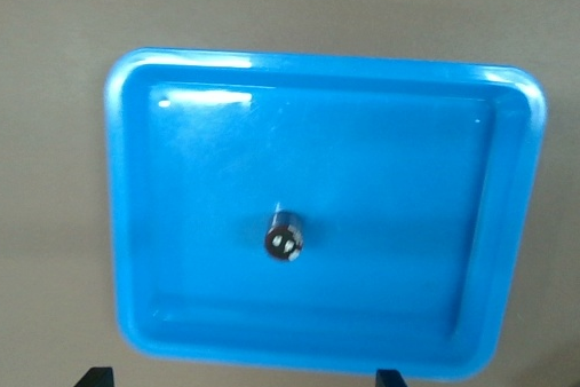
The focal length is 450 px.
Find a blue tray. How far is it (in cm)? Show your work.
Location: (402, 160)
Opposite edges: (111, 196), (522, 226)
Span in pixels = √((522 - 111)² + (226 - 196)²) = 412 px
Physical span ≈ 33.2 cm
Distance from the camera = focal length · physical span / span in pixels = 450 · 33.2 / 412 = 36.3 cm
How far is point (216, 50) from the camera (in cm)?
32.7
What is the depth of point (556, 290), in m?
0.395
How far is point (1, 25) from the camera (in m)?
0.355
